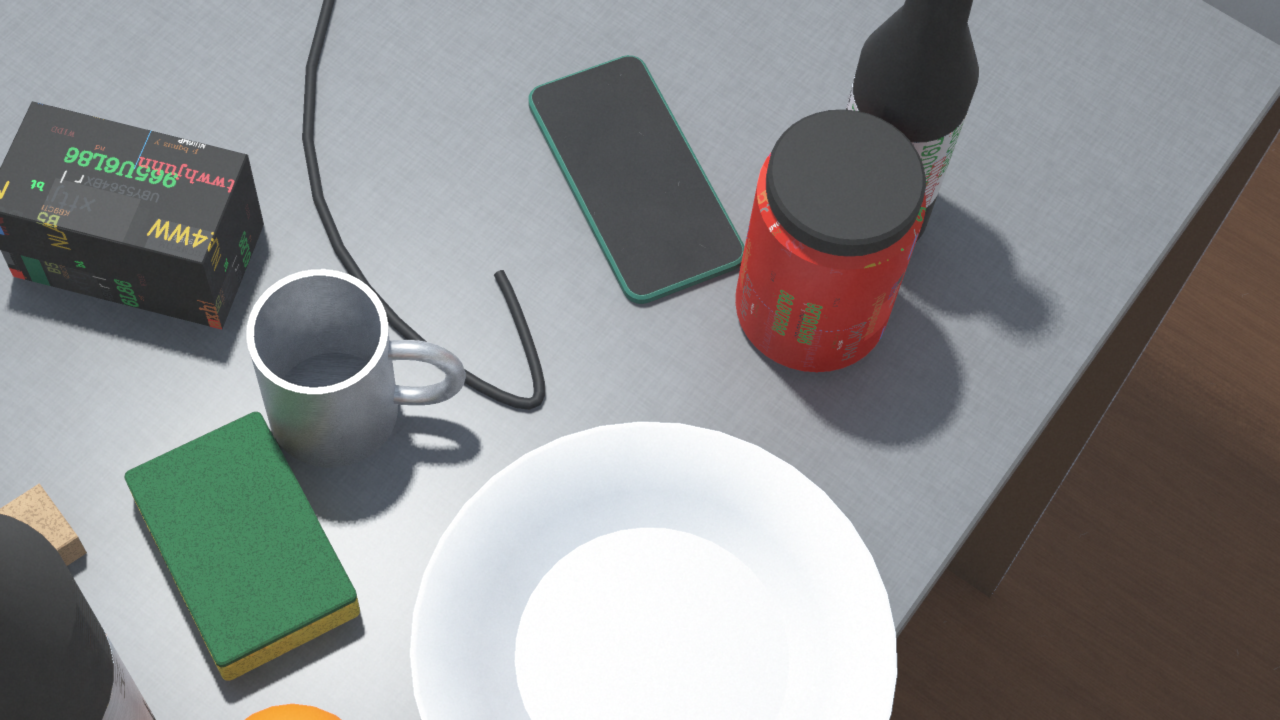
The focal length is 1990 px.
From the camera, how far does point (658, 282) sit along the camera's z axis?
1.075 meters

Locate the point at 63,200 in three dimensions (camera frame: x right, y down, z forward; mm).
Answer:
(-292, -81, 1005)

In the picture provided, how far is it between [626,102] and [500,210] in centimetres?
9.8

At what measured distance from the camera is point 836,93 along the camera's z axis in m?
1.146

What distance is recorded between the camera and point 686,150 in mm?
1113

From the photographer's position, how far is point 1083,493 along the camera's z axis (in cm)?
205.4

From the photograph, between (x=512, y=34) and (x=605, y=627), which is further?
(x=512, y=34)

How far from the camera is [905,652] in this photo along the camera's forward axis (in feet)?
6.452

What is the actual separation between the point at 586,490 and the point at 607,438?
2.9 cm

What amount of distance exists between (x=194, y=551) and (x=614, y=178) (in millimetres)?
311

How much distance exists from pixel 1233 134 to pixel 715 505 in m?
0.389

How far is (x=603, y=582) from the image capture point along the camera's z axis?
1.001 meters

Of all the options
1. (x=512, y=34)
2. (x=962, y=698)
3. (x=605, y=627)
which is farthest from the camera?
(x=962, y=698)

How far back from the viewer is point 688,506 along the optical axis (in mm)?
1017

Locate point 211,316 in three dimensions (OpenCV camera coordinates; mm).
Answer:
(-225, -23, 1045)

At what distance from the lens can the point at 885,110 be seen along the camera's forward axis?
3.218 feet

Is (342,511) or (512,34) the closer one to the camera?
(342,511)
